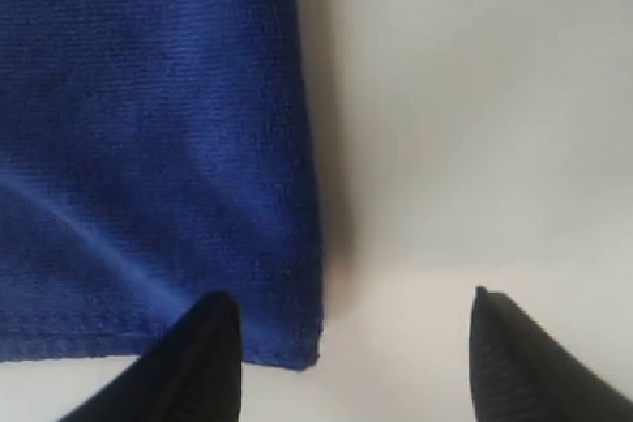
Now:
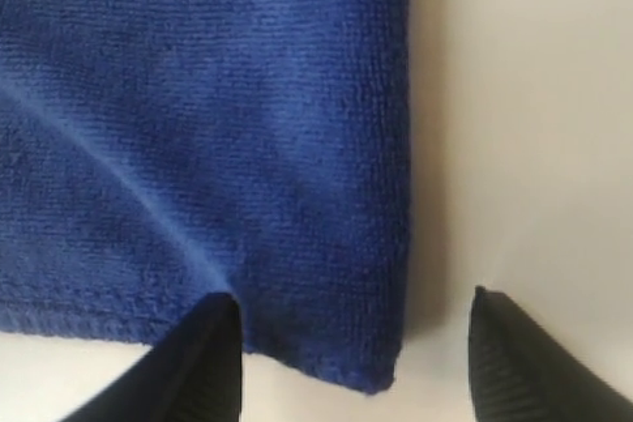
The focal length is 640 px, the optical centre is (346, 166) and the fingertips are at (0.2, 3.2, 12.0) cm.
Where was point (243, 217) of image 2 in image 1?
[177, 238]
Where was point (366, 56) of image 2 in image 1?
[270, 96]
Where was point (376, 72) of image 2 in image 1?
[280, 108]
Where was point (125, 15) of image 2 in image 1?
[45, 68]
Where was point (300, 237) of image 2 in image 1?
[230, 249]
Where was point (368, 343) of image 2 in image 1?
[296, 330]
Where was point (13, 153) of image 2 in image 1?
out of view
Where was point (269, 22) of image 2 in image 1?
[182, 69]
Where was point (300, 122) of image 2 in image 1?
[219, 152]
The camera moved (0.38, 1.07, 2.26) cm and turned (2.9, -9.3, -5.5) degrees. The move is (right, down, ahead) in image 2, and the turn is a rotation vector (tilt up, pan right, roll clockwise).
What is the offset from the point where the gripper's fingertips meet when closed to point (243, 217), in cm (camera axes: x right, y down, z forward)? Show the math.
Match in image 1: (177, 238)
Lens distortion: small
Corrected for the turn = (177, 238) rotated by (-2.9, 9.3, 5.5) degrees = (276, 257)
Disparity in y = 257 − 217 = 40 px
Pixels from centre = 257 − 166 = 91 px
Depth = (focal length × move down − pixels from centre × move ahead) / disparity = (640 × 1.07 − 91 × 2.26) / 40 = (684.8 − 205.66) / 40 = 479.14 / 40 = 12.0 cm
Right of the camera = (x − centre x) × depth / focal length = (243 − 346) × 12.0 / 640 = -1.9 cm
Down from the camera = (y − centre y) × depth / focal length = (217 − 166) × 12.0 / 640 = 1.0 cm
From the fingertips = (right, down, depth) − fingertips = (-1.9, 1.0, 12.0) − (0.2, 3.2, 12.0) = (-2.1, -2.2, 0.0) cm
Would closing now pinch that exact spot? no
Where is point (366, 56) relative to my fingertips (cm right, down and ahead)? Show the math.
Match in image 1: (270, 96)
Lens distortion: small
Corrected for the turn = (270, 96) rotated by (-2.9, 9.3, 5.5) degrees = (380, 127)
Disparity in y = 127 − 56 = 71 px
Pixels from centre = 127 − 166 = -39 px
Depth = (focal length × move down − pixels from centre × move ahead) / disparity = (640 × 1.07 − (-39) × 2.26) / 71 = (684.8 − (-88.14)) / 71 = 772.94 / 71 = 10.9 cm
Right of the camera = (x − centre x) × depth / focal length = (366 − 346) × 10.9 / 640 = 0.3 cm
Down from the camera = (y − centre y) × depth / focal length = (56 − 166) × 10.9 / 640 = -1.9 cm
From the fingertips = (right, down, depth) − fingertips = (0.3, -1.9, 10.9) − (0.2, 3.2, 12.0) = (0.1, -5.1, -1.1) cm
Would closing now pinch that exact spot? no
